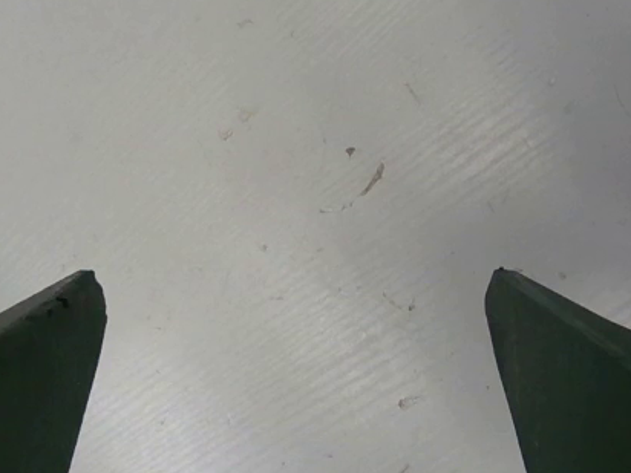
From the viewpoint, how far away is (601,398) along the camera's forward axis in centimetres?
9.6

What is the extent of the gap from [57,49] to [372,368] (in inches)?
8.90

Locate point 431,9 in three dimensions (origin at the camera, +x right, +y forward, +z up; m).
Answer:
(0.048, 0.271, 0.094)

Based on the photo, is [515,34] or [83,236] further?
[83,236]

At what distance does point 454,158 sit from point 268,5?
10.9 centimetres

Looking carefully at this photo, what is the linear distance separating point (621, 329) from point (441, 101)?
0.180m

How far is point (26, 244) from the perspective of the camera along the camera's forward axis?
355 millimetres

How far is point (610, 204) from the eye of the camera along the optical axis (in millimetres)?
257

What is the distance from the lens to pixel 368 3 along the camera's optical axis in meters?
0.279

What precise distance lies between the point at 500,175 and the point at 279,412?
0.149 metres

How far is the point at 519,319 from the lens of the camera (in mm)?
131

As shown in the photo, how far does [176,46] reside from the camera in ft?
1.023

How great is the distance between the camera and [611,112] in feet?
0.829

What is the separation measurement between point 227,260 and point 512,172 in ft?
0.445

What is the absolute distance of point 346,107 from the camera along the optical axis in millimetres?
287

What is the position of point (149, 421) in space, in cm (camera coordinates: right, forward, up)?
(-8.5, 34.0, -9.4)

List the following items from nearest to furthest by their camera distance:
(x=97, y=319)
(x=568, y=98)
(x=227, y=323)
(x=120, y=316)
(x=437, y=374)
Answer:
(x=97, y=319) → (x=568, y=98) → (x=437, y=374) → (x=227, y=323) → (x=120, y=316)

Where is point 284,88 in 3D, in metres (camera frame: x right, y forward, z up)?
(-0.014, 0.296, 0.067)

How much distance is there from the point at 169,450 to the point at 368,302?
13.3 cm

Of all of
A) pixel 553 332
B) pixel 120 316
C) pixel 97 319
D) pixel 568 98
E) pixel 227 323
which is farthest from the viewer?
pixel 120 316

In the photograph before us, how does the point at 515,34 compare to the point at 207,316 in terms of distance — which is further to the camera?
the point at 207,316

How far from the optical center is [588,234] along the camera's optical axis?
0.260 metres

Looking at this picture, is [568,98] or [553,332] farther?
[568,98]
